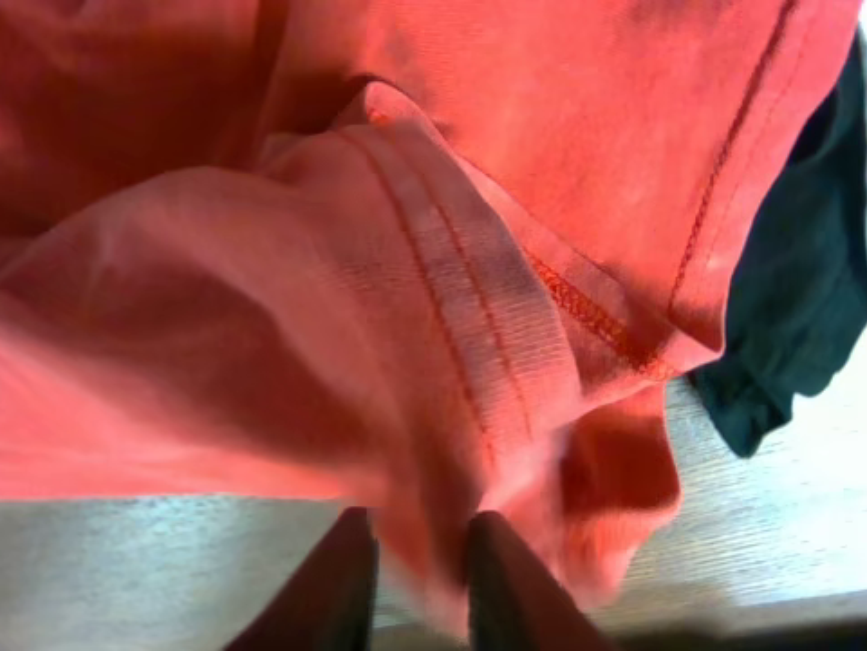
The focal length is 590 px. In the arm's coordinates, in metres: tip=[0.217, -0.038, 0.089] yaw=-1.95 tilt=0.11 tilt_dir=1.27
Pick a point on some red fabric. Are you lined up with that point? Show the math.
Red fabric: at (421, 317)
Where the gripper would land: (456, 307)
Gap right in the picture ≈ -0.003 m
Gap up in the picture ≈ 0.029 m
Picture right, in the arm's axes = (cos(yaw), sin(yaw)) = (cos(-1.95), sin(-1.95)) = (-0.370, -0.929)
Picture up, in the arm's axes = (-sin(yaw), cos(yaw)) = (0.929, -0.370)
Move = gap right · picture right + gap up · picture up = -0.003 · (-0.370, -0.929) + 0.029 · (0.929, -0.370) = (0.028, -0.008) m
New position = tip + move = (0.217, -0.038) + (0.028, -0.008) = (0.245, -0.046) m
Length of the move = √(0.028² + (-0.008)²) = 0.029 m
Lined up (within 0.02 m)? 0.029 ≥ 0.02, so no
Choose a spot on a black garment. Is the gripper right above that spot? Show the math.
Black garment: at (804, 297)
Where the gripper would land: (456, 307)
Gap right in the picture ≈ 0.095 m
Gap up in the picture ≈ 0.013 m
Picture right, in the arm's axes = (cos(yaw), sin(yaw)) = (cos(-1.95), sin(-1.95)) = (-0.370, -0.929)
Picture up, in the arm's axes = (-sin(yaw), cos(yaw)) = (0.929, -0.370)
Move = gap right · picture right + gap up · picture up = 0.095 · (-0.370, -0.929) + 0.013 · (0.929, -0.370) = (-0.023, -0.093) m
New position = tip + move = (0.217, -0.038) + (-0.023, -0.093) = (0.194, -0.131) m
Length of the move = √((-0.023)² + (-0.093)²) = 0.096 m
Lined up (within 0.02 m)? 0.096 ≥ 0.02, so no
